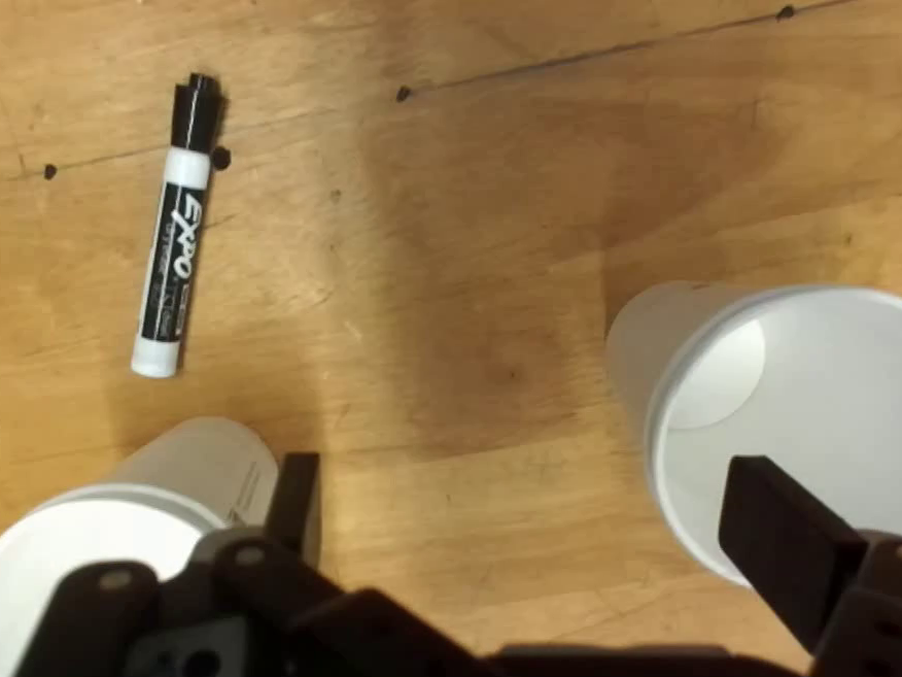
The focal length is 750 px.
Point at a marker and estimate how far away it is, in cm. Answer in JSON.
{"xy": [199, 104], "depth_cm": 28.6}
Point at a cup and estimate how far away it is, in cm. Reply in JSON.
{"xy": [821, 377], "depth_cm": 26.7}
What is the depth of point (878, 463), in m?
0.234
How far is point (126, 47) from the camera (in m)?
0.295
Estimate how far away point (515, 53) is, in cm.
29.0
